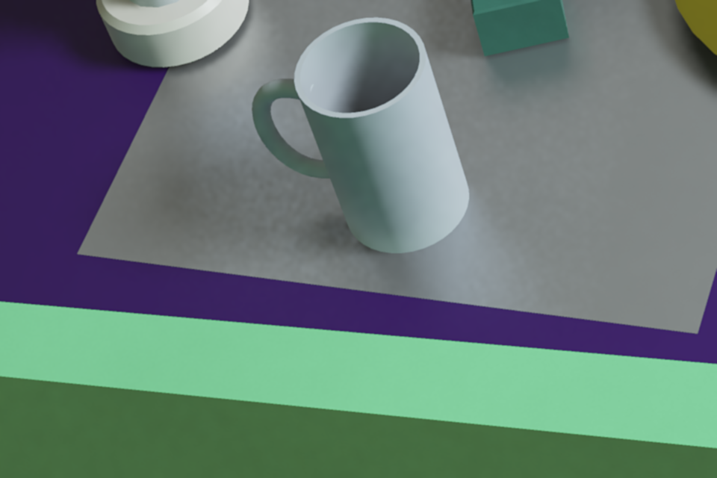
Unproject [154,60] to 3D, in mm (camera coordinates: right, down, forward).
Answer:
(-118, -103, 1290)

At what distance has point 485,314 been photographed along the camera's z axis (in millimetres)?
1129

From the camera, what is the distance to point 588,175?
117.1 cm

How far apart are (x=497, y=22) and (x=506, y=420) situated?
780 millimetres

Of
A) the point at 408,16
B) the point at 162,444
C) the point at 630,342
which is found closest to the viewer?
the point at 162,444

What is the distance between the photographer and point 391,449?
47.7 cm

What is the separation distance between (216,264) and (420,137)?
0.488ft

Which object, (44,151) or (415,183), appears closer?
(415,183)

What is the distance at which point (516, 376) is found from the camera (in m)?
0.465

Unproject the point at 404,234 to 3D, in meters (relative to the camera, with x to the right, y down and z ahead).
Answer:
(0.024, -0.002, 1.156)

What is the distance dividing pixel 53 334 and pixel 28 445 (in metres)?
0.034

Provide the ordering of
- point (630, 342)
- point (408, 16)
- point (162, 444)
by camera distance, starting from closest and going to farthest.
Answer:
point (162, 444), point (630, 342), point (408, 16)

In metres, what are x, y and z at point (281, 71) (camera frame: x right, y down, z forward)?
(-0.044, -0.096, 1.274)

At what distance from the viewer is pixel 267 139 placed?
1.168 metres

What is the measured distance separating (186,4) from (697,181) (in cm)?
31.8

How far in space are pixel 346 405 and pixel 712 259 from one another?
0.671 meters

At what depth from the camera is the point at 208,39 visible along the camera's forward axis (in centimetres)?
128.4

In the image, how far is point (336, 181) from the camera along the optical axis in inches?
45.02

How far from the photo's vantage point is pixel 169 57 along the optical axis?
4.220 feet

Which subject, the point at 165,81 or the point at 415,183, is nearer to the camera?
the point at 415,183

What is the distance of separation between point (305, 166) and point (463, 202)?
8.6 centimetres

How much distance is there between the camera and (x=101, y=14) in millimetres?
1293
